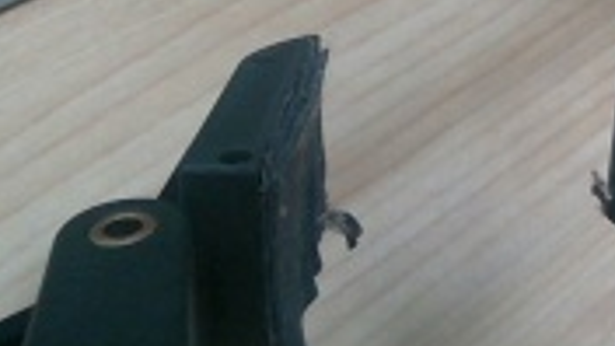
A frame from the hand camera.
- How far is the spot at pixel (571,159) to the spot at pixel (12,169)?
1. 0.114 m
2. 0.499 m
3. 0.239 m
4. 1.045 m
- 1
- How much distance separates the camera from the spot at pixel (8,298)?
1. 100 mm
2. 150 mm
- 2
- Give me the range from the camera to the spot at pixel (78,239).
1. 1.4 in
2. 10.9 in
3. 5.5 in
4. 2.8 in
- 4
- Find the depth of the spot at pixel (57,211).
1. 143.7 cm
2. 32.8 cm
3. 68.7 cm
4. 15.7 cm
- 4
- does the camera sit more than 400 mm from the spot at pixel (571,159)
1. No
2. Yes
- 1
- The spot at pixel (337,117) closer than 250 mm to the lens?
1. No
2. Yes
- 2
